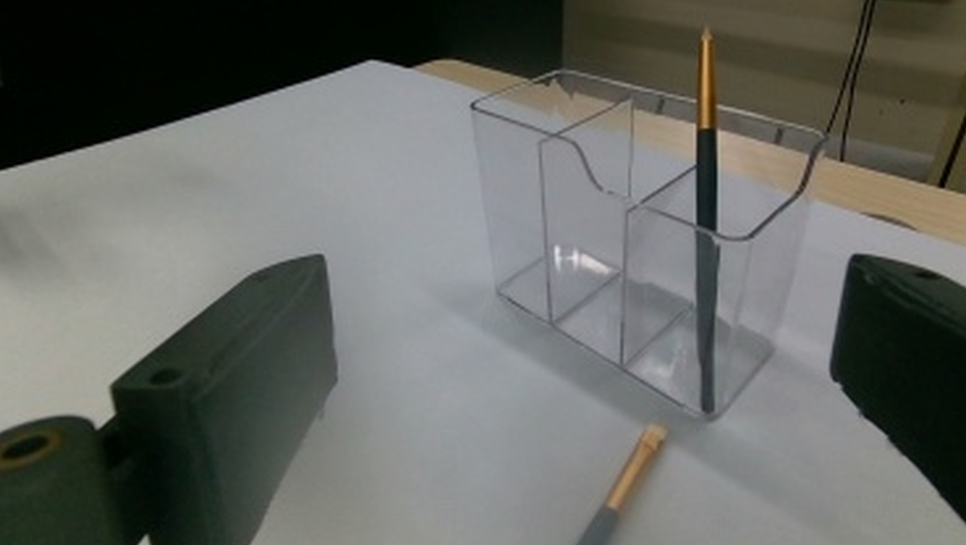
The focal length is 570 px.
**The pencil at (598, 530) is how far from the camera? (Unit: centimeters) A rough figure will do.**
18 centimeters

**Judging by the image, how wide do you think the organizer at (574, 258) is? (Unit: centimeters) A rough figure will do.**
13 centimeters

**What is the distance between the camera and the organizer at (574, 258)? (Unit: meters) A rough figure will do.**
0.23 meters

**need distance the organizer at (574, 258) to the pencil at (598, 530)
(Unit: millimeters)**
99 millimeters

